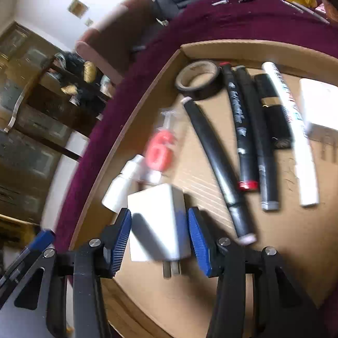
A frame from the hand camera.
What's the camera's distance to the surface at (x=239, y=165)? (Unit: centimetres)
11.4cm

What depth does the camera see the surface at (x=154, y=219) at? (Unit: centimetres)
11.0cm

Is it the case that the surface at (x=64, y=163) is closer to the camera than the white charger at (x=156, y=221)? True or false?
false

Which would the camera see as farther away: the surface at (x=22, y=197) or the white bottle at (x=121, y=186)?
the surface at (x=22, y=197)

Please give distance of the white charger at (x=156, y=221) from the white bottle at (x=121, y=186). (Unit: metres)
0.056m

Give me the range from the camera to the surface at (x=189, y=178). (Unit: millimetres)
134mm

